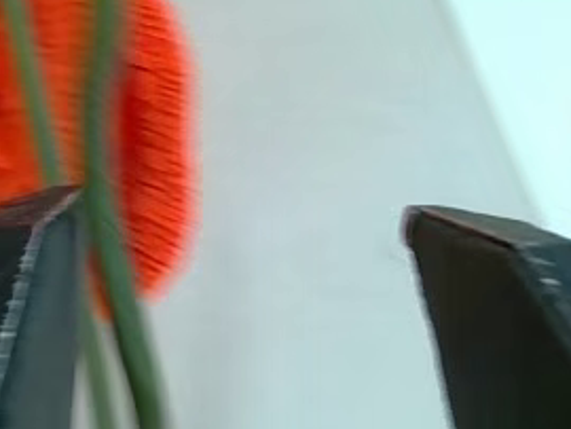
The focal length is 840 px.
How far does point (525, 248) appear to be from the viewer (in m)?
0.079

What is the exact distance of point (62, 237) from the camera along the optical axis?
0.080m

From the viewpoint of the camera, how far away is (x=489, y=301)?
8.2cm

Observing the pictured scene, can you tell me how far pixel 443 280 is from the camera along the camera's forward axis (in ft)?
0.312
